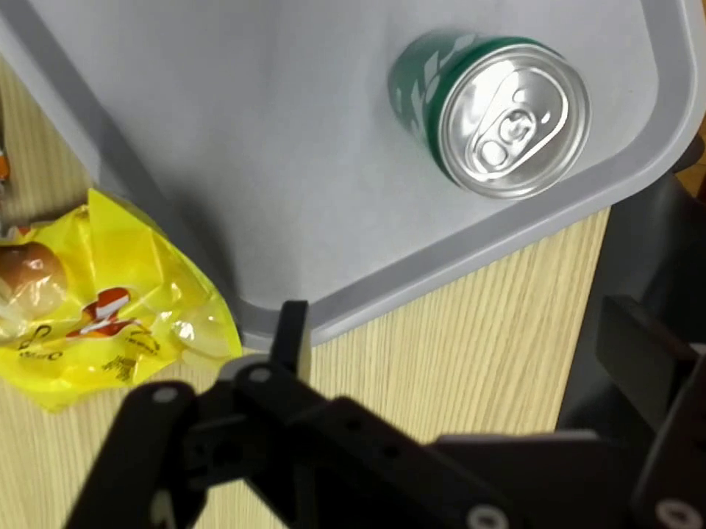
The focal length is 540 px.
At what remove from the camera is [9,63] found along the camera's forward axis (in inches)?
9.53

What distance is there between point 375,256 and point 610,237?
42.1 centimetres

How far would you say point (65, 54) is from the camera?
0.838ft

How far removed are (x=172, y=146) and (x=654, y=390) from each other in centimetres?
24.2

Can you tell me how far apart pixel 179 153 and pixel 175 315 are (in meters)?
0.09

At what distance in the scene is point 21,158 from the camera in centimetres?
27.7

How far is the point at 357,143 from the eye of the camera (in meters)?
0.29

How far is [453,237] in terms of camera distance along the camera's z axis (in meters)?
0.31

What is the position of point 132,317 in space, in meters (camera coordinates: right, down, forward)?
(-0.109, 0.026, 0.265)

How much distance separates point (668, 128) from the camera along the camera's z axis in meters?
0.29

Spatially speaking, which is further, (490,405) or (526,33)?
(490,405)

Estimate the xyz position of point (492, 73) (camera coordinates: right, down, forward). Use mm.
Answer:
(46, -64, 178)

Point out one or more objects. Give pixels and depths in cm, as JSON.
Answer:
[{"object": "yellow snack bag", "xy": [113, 308], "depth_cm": 26.8}]

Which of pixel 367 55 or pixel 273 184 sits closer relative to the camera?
pixel 367 55

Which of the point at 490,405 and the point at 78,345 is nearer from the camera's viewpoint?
the point at 78,345

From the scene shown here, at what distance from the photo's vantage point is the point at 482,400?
371 mm

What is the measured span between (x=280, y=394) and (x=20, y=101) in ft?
0.80

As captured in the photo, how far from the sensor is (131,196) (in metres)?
0.27
